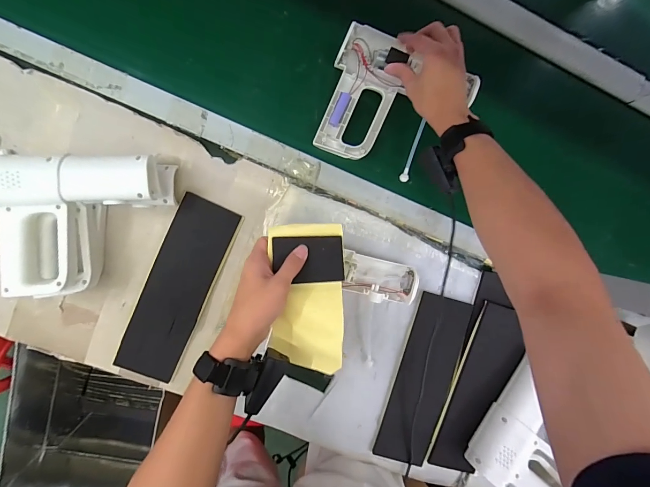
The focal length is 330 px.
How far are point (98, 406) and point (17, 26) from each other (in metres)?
1.27

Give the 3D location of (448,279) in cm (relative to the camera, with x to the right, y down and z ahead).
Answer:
(21.1, 6.1, 56.3)

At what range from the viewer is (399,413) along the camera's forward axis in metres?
0.59

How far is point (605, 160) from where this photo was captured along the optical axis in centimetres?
60.5

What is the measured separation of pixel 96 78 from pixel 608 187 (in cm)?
87.8

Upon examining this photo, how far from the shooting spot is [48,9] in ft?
1.56

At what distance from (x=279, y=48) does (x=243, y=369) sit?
18.50 inches

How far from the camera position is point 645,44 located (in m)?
0.55

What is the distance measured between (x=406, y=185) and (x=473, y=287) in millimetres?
211

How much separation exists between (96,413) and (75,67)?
4.141 ft

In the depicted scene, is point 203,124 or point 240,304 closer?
point 240,304

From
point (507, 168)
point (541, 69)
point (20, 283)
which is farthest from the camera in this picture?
point (541, 69)

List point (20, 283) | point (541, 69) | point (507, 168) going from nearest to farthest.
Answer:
point (507, 168)
point (20, 283)
point (541, 69)

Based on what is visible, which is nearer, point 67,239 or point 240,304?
point 240,304

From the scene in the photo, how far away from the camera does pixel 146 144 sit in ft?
1.60

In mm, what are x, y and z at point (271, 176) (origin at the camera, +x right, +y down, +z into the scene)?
(-84, -106, 521)

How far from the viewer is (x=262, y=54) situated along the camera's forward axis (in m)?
0.52

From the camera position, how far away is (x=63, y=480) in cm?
112.5

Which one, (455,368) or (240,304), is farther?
(455,368)

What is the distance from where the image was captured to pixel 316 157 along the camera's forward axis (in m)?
0.54

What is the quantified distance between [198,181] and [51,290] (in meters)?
0.24

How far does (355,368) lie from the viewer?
570mm

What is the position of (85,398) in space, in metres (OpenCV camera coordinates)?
(-0.874, 0.567, 1.202)
